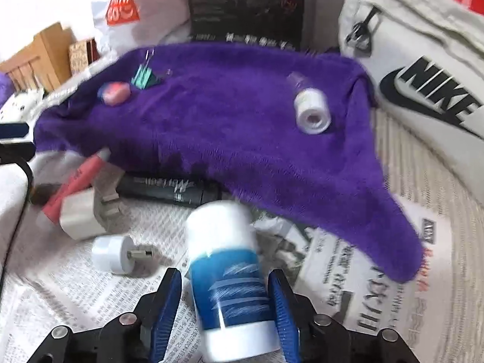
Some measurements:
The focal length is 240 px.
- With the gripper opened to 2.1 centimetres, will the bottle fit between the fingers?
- no
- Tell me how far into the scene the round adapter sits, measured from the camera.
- 12.1 centimetres
